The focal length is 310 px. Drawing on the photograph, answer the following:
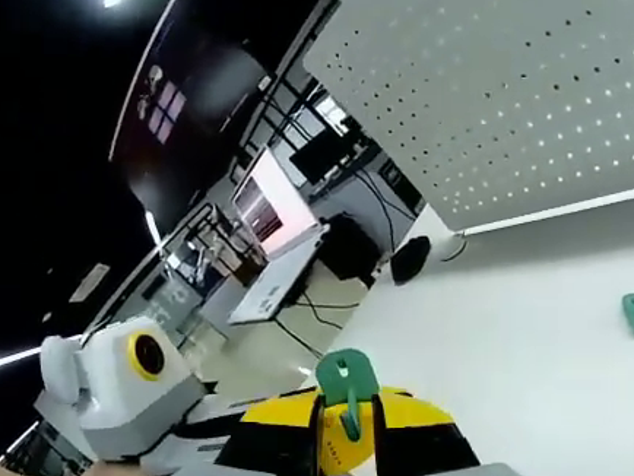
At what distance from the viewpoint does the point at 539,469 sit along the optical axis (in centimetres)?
12.7

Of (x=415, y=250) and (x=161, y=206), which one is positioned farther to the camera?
(x=161, y=206)

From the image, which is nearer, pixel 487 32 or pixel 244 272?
pixel 487 32

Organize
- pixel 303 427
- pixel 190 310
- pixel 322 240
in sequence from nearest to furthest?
pixel 303 427 < pixel 322 240 < pixel 190 310

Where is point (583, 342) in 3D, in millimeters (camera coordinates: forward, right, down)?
(175, 221, 86)

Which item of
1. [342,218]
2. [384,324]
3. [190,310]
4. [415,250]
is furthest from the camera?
[190,310]

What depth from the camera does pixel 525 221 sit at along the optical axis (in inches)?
14.08

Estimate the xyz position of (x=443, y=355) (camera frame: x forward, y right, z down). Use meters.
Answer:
(0.308, 0.140, 0.132)

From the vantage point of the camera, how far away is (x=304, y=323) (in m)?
3.04

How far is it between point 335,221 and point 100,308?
5.63 m

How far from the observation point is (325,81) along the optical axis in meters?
0.41

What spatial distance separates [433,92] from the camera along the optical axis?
1.050 ft

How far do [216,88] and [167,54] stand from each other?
0.18 meters

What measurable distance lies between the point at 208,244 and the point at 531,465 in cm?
468.0

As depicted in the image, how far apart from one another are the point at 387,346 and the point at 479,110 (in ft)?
1.08

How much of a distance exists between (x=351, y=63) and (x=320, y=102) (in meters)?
4.42

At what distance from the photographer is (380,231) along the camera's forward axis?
2.56m

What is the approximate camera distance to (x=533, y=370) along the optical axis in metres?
0.20

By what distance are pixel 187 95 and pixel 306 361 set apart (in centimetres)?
225.0

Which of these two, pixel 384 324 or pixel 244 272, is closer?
pixel 384 324

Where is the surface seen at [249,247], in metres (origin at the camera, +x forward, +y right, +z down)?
(4.384, -0.980, 0.133)

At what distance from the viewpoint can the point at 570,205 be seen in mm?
285

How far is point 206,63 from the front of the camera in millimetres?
547
